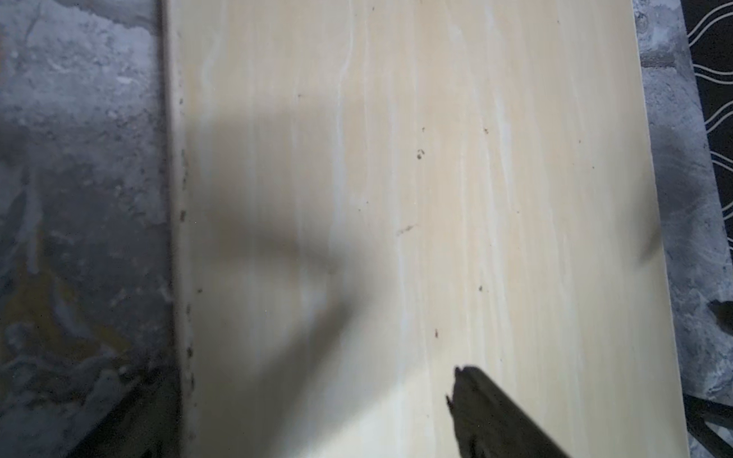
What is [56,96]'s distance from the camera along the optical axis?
7.8 cm

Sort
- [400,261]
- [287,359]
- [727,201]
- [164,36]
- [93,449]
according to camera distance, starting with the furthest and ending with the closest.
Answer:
[727,201], [400,261], [287,359], [164,36], [93,449]

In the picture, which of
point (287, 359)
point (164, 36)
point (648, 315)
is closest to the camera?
point (164, 36)

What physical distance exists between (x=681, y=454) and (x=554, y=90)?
0.772 feet

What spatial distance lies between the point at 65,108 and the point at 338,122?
75 mm

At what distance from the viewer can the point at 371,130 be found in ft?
0.42

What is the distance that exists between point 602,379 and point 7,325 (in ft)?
0.83

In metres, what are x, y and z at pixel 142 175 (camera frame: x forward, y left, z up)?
(0.090, 0.058, 0.013)

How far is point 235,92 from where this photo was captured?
0.10m

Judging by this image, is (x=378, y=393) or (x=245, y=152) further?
(x=378, y=393)

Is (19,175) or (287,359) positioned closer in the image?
(19,175)

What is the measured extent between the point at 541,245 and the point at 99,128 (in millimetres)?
185

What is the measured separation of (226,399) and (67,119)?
78 millimetres

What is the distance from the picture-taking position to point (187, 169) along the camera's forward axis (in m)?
0.10

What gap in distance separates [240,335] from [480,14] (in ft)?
0.53

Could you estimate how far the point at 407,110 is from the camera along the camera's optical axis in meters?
0.14

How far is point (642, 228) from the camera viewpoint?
0.27 metres

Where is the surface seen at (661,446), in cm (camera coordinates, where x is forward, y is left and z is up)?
(26.6, -17.2, -11.8)

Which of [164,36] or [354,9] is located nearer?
[164,36]

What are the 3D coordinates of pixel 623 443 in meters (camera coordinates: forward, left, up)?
(0.235, -0.134, -0.105)

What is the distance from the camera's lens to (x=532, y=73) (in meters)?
0.19

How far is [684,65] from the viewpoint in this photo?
343 millimetres

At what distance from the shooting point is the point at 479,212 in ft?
0.54
